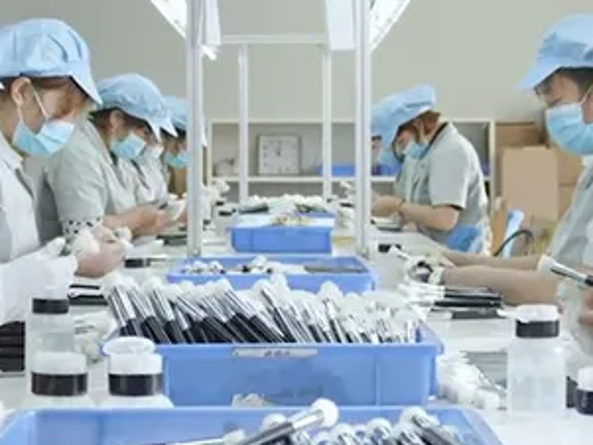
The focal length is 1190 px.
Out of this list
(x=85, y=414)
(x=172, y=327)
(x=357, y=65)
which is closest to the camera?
(x=85, y=414)

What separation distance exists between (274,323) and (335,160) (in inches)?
314

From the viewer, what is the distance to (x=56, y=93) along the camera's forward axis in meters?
4.22

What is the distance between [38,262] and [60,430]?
4.16ft

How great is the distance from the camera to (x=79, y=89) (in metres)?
4.26

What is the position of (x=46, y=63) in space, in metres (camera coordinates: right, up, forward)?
(-0.85, 0.54, 4.03)

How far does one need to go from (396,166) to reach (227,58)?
2.08m

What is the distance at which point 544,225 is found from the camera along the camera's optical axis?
217 inches

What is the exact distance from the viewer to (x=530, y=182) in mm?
6405

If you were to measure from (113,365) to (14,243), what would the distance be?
7.64ft

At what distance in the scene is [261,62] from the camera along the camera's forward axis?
32.4ft

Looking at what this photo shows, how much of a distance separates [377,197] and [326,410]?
22.8 feet

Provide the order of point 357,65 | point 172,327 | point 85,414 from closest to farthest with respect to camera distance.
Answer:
point 85,414 < point 172,327 < point 357,65

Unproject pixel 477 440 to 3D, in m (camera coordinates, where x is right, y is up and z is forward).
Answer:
(0.17, -0.20, 1.08)

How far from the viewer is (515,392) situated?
174cm

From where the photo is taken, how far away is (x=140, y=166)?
832 centimetres

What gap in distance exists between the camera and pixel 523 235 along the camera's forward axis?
5300mm

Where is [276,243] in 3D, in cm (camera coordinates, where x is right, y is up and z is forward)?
(-6, -7, 397)

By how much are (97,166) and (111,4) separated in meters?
4.21

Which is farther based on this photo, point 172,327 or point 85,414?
point 172,327

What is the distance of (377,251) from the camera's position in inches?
163

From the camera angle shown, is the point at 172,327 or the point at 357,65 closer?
the point at 172,327
